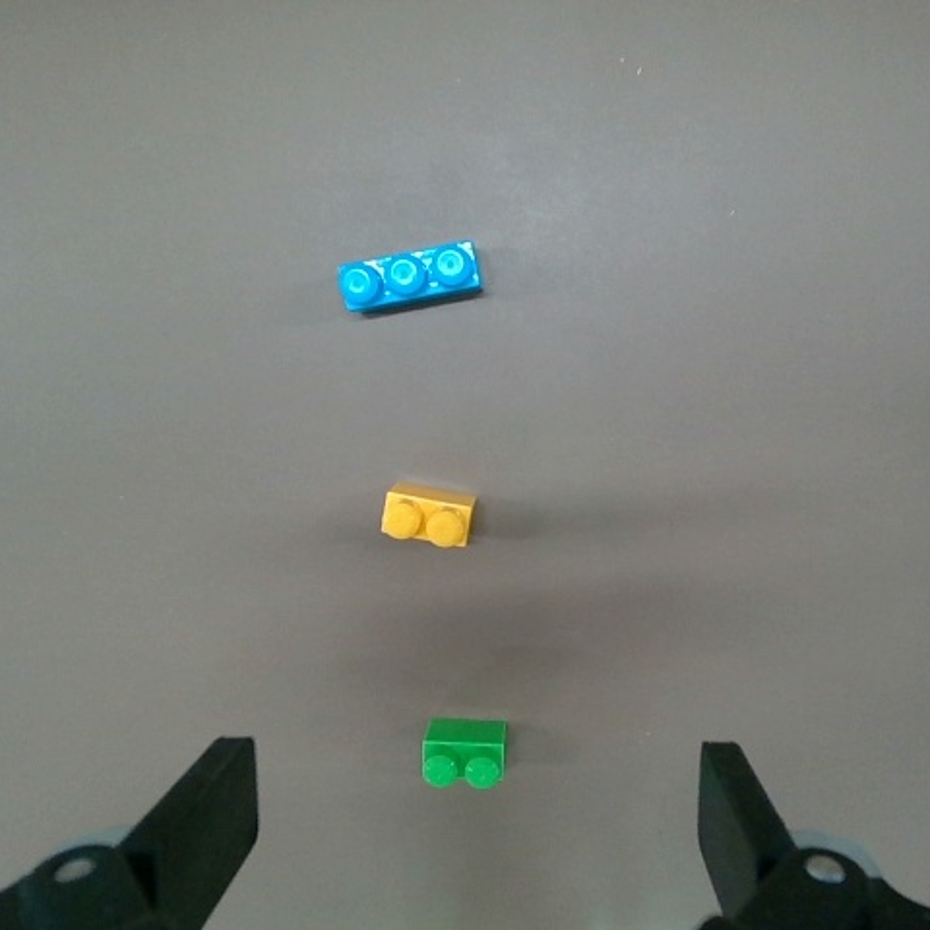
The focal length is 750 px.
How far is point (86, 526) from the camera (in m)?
0.586
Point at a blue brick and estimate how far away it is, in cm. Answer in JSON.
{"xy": [409, 278], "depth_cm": 50.8}
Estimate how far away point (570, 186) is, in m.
0.539
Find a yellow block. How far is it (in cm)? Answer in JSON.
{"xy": [429, 512], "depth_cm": 54.5}
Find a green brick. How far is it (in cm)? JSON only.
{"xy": [464, 752], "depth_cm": 58.0}
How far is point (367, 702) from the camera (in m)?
0.614
